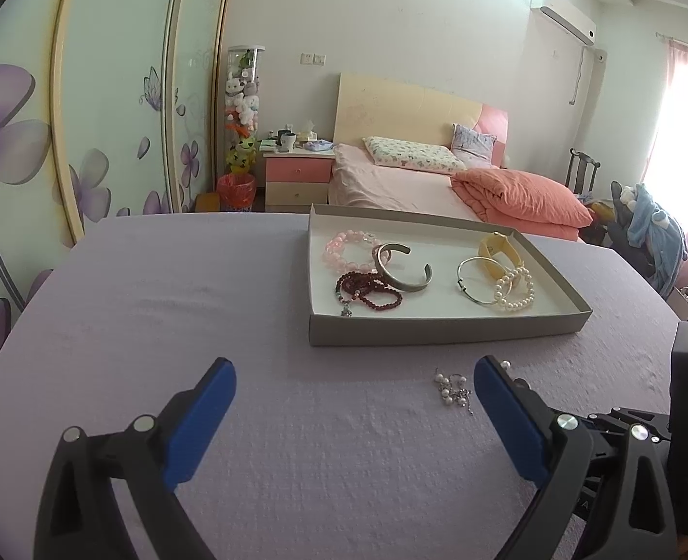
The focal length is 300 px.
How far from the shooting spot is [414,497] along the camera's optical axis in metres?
0.14

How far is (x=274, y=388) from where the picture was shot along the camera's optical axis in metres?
0.20

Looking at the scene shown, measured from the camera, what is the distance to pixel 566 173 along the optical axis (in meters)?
2.51

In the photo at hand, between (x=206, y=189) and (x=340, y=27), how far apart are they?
1.52 meters

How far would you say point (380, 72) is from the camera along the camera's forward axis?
1804 millimetres

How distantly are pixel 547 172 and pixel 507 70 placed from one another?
1212 millimetres

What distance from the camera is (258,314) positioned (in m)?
0.26

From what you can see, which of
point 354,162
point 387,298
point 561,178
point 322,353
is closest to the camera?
point 322,353

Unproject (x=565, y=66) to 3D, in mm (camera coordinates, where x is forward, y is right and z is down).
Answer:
(1752, 2172, -2131)

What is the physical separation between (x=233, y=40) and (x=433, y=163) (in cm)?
167.2

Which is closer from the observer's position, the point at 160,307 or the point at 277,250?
the point at 160,307

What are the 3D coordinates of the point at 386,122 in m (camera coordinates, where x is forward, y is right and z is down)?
(1.990, 0.308, -1.169)

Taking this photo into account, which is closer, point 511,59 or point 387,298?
point 387,298

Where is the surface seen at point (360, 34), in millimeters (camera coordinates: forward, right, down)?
(1605, 96, -1761)

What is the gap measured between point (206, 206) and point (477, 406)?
1728mm

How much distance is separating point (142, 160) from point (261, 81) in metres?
1.23

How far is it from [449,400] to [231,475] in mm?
163

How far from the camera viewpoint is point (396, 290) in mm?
309

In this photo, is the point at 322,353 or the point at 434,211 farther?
the point at 434,211

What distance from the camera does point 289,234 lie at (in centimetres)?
38.0

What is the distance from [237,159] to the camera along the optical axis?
6.056 ft

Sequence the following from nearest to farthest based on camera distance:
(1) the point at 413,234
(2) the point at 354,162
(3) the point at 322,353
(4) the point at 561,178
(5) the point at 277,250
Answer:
(3) the point at 322,353 → (5) the point at 277,250 → (1) the point at 413,234 → (2) the point at 354,162 → (4) the point at 561,178

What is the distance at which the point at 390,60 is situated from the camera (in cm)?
175.2
